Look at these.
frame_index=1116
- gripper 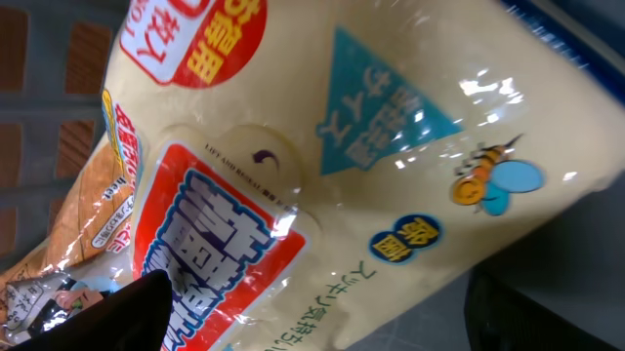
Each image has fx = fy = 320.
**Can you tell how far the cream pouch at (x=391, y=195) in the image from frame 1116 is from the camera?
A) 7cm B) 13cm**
A

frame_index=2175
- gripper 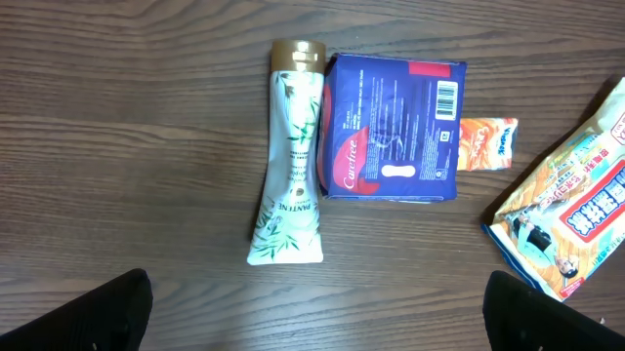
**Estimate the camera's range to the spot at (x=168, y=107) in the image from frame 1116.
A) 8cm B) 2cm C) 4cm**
A

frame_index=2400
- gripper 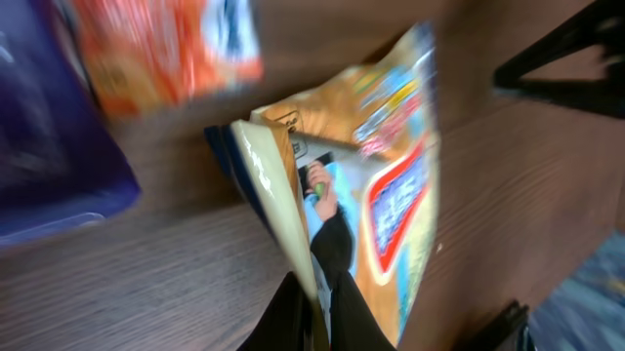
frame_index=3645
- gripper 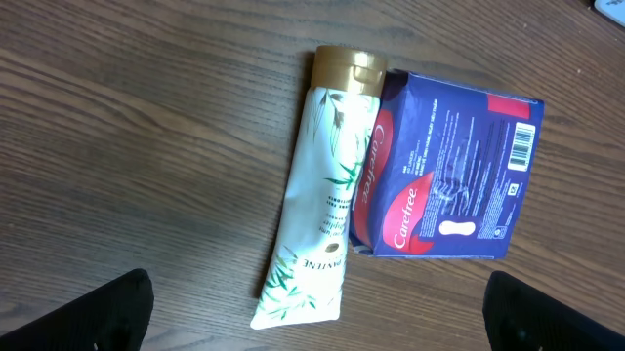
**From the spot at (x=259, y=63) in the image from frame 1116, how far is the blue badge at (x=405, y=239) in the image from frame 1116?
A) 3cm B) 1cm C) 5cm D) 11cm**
C

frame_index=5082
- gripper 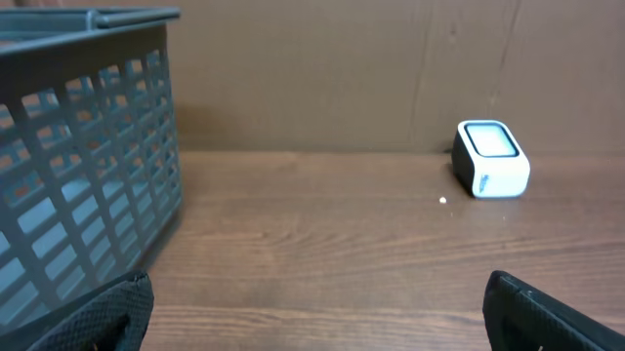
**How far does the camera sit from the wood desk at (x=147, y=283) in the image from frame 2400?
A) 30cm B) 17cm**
B

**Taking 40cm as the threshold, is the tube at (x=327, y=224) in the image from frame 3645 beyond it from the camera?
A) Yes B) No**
B

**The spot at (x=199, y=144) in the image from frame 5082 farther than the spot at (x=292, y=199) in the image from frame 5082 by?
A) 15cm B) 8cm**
A

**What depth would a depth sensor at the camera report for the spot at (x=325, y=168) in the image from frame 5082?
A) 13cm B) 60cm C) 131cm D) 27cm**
B

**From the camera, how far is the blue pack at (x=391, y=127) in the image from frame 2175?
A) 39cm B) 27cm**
B

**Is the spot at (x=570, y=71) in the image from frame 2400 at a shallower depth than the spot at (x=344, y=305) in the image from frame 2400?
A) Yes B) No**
B

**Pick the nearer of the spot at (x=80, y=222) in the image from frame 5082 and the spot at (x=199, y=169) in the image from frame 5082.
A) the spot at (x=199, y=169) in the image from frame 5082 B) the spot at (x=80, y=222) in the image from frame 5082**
B

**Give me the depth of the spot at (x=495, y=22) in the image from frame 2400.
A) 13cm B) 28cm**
B

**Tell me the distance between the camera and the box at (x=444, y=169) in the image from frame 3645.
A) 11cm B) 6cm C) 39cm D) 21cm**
D

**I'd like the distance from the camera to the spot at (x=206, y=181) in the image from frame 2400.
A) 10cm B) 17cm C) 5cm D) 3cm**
B

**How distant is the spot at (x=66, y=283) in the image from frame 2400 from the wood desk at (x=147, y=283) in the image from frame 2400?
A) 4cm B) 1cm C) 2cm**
A

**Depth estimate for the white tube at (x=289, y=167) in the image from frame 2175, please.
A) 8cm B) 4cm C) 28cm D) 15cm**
C

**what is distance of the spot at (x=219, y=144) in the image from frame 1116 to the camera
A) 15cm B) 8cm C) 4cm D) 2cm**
B

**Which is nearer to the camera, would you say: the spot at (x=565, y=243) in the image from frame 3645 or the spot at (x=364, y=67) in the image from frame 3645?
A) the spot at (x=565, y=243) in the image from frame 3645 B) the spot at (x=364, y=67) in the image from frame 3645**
B

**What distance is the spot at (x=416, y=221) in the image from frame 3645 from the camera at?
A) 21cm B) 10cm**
A

